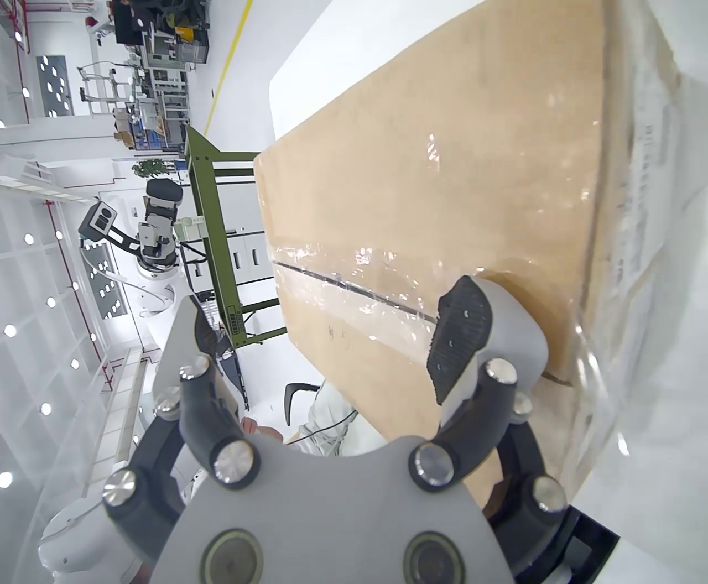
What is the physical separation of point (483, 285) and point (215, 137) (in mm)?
4380

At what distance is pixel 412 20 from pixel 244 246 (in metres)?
1.85

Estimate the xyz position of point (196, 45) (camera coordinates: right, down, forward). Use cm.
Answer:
(-172.8, -282.0, 294.3)

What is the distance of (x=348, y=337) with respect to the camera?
21.2 centimetres

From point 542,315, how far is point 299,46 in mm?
587

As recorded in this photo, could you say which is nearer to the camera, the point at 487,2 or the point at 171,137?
the point at 487,2

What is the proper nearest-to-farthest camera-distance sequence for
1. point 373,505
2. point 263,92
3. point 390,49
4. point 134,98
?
1. point 373,505
2. point 390,49
3. point 263,92
4. point 134,98

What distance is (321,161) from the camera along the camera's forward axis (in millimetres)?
176

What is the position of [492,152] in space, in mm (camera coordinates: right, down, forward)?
(48, -42, 82)

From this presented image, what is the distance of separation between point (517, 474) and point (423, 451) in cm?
3.7

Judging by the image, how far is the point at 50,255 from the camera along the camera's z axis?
4.98 metres

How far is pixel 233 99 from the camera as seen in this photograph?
269.9 cm

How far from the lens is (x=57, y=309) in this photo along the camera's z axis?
4.98 meters

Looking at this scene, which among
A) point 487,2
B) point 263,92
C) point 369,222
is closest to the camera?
point 487,2

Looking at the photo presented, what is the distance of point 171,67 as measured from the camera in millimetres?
3347

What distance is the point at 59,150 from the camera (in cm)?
428.0

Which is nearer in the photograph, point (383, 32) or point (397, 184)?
point (397, 184)

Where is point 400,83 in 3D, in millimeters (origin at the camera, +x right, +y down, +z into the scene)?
(24, -82, 105)

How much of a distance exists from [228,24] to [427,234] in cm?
355.2

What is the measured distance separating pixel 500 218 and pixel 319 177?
131 millimetres

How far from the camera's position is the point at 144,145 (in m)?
4.62

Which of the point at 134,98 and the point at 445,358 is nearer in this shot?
the point at 445,358

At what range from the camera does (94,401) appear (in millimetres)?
5177
